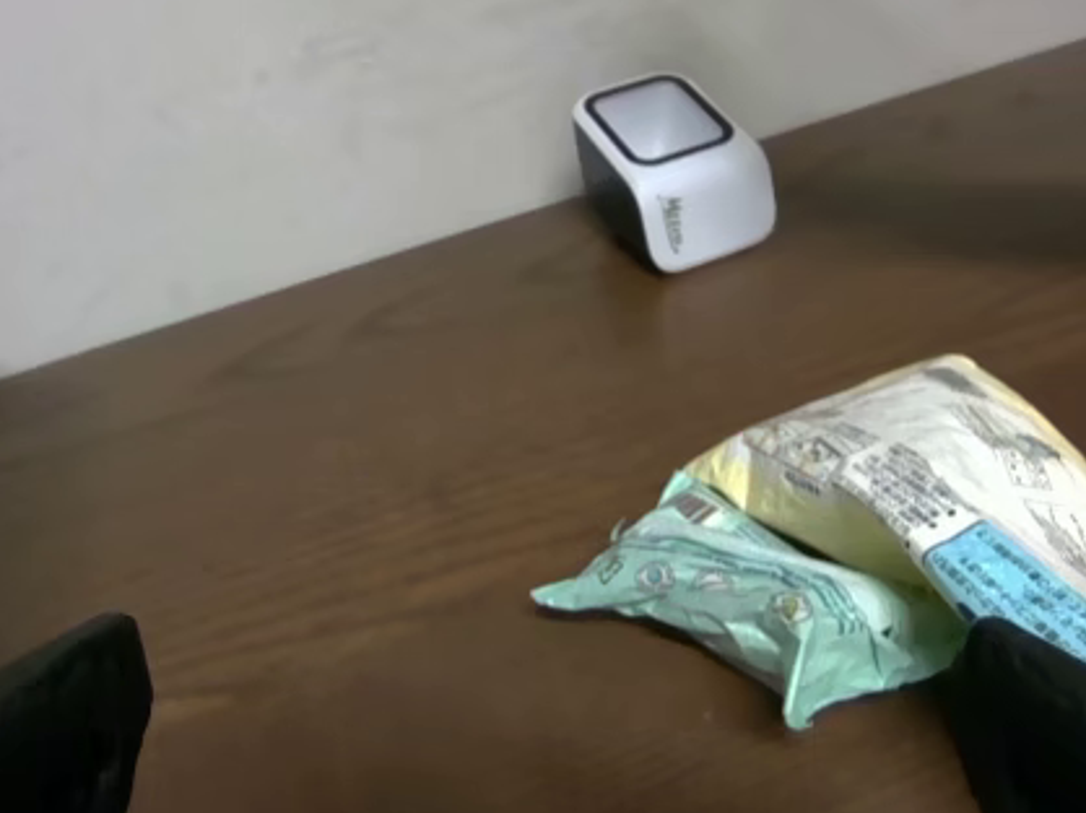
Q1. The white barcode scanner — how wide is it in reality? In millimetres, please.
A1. About 107mm

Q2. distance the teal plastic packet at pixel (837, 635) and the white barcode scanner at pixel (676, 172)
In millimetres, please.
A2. About 301mm

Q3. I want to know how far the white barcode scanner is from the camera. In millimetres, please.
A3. About 478mm

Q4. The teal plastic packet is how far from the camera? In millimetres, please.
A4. About 242mm

